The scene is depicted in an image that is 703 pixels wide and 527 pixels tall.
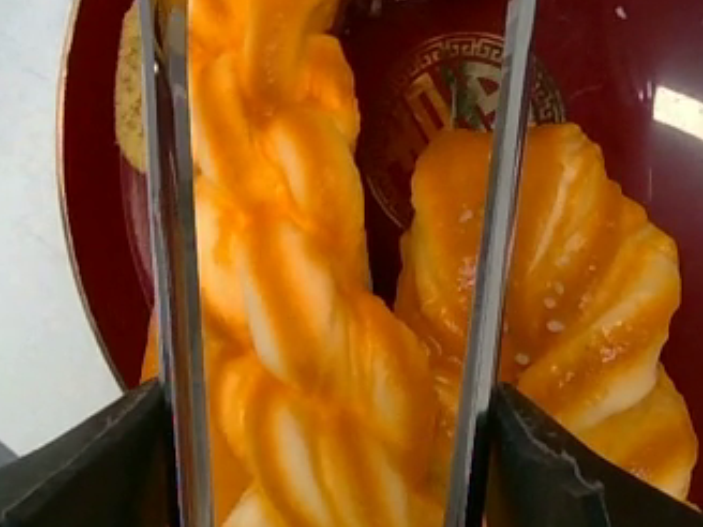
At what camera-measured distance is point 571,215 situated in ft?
0.74

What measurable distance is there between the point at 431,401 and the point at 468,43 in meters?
0.12

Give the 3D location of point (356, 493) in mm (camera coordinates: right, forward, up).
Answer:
(1, 204, -57)

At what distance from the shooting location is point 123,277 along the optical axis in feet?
1.07

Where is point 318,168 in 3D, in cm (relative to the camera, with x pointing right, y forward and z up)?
(-0.9, 22.6, 2.5)

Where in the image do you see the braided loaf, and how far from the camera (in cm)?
(301,360), 21.4 cm

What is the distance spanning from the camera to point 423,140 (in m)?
0.28

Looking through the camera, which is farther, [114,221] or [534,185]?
[114,221]

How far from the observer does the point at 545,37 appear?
0.875 feet

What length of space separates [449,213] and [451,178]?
0.42 inches

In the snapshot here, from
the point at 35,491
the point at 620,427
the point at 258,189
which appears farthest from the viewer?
the point at 258,189

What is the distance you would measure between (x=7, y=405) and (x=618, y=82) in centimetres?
28.6

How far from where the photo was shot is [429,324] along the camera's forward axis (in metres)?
0.24

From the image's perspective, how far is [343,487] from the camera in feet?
0.67

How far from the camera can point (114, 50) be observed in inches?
12.66

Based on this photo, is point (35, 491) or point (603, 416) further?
point (603, 416)

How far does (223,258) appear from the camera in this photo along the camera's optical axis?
9.26 inches

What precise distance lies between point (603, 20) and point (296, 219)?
11.6 cm
